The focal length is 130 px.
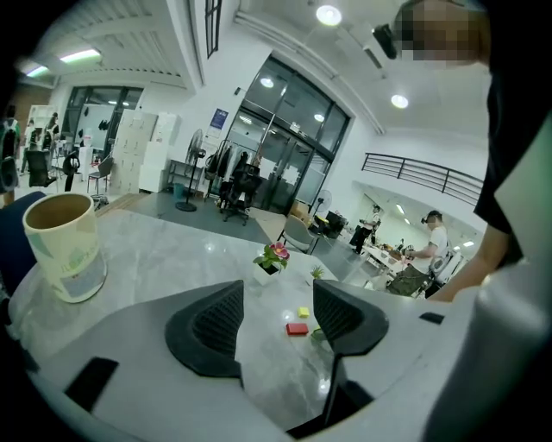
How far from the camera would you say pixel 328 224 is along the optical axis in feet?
13.587

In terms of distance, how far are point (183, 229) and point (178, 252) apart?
16.2 cm

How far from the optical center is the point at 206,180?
291.0cm

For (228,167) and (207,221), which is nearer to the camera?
(207,221)

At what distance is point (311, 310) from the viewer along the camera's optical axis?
39.7 centimetres

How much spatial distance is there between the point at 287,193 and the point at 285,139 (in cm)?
172.2

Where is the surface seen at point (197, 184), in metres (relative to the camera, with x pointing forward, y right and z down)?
(2.839, -2.023, -0.859)

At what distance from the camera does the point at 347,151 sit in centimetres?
417.1

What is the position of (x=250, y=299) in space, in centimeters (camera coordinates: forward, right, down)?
(35.5, -9.0, 24.7)

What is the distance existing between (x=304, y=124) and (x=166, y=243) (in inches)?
181.60

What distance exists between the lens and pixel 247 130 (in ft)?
9.889

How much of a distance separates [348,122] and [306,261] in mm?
5756

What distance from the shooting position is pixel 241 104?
8.595ft

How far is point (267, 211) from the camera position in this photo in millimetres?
4220

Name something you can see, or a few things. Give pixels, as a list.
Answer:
- container [65,251]

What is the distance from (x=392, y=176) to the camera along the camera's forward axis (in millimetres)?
3540

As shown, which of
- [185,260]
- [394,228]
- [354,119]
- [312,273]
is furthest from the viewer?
[394,228]

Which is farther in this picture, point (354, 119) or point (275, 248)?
point (354, 119)
